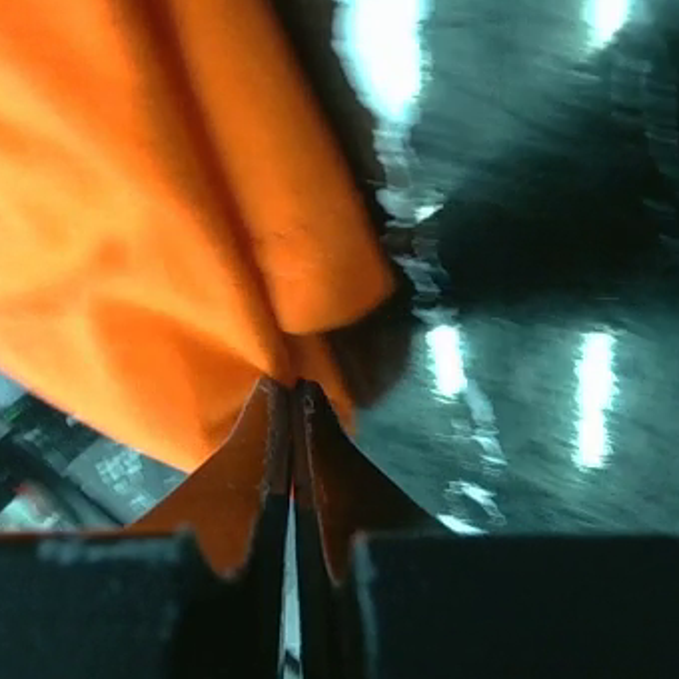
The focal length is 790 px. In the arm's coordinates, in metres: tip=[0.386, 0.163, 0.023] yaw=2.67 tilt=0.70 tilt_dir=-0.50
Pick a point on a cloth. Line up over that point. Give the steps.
Cloth: pixel (32, 124)
Spot straight below the gripper: (333, 351)
Offset right in the image ≈ -0.044 m
Offset up in the image ≈ 0.047 m
Image right, in the arm's axes = (cos(yaw), sin(yaw)) = (cos(2.67), sin(2.67)) = (-0.891, 0.454)
Image up, in the arm's axes = (-sin(yaw), cos(yaw)) = (-0.454, -0.891)
Move = offset right × image right + offset up × image up = -0.044 × (-0.891, 0.454) + 0.047 × (-0.454, -0.891) = (0.018, -0.062) m
Goal = tip + move = (0.386, 0.163) + (0.018, -0.062) = (0.404, 0.101) m
Length of the move = √(0.018² + (-0.062)²) = 0.065 m
Lined up before the move (within 0.02 m)? 0.065 ≥ 0.02, so no
